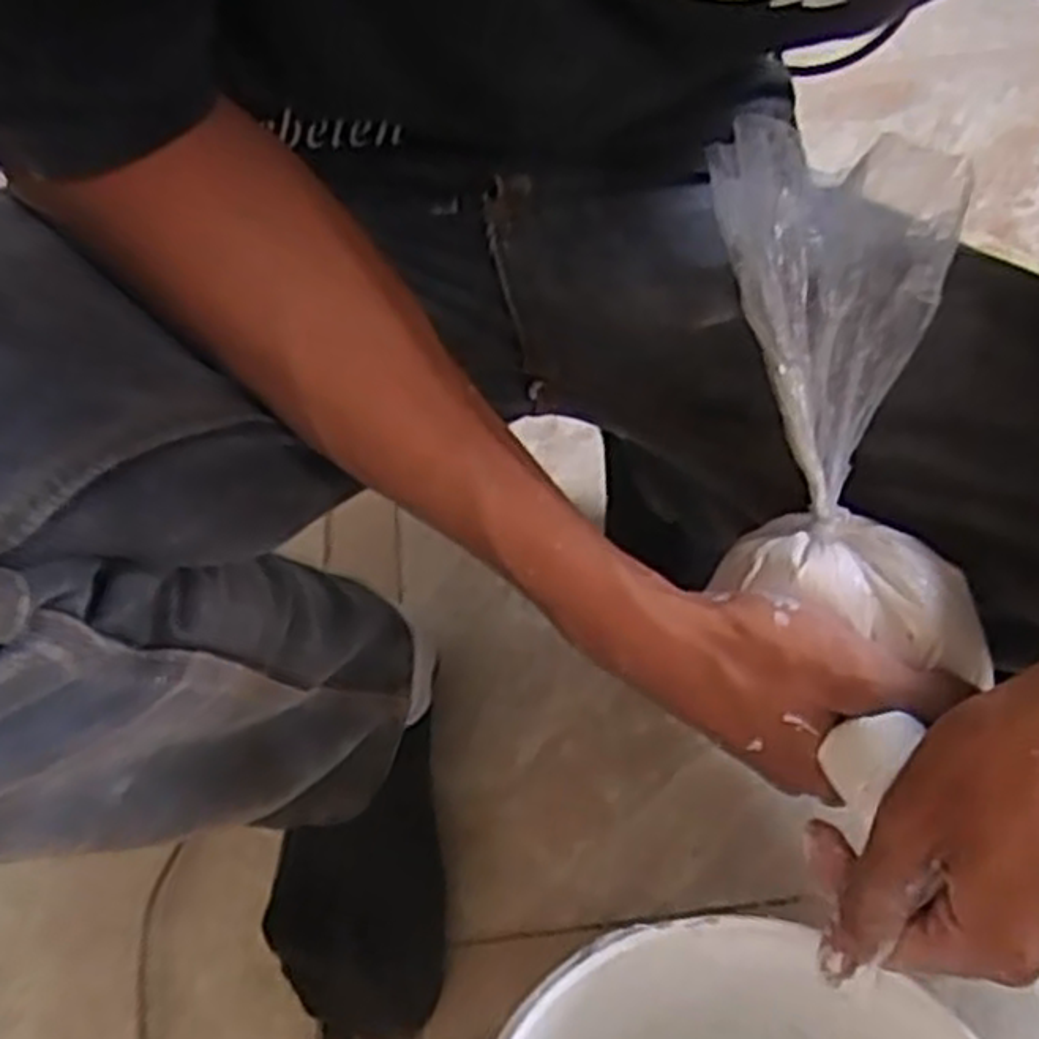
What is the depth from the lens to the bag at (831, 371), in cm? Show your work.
Edges: (836, 177), (867, 823)
Actual size parallel to the image plane ≈ 23.3 cm
Size in the image = √((867 - 836)² + (823 - 177)²) = 647 px
Focal length ≈ 1070 px
Distance from the camera = focal length · actual size / size in the image = 1070 · 23.3 / 647 = 38.5 cm
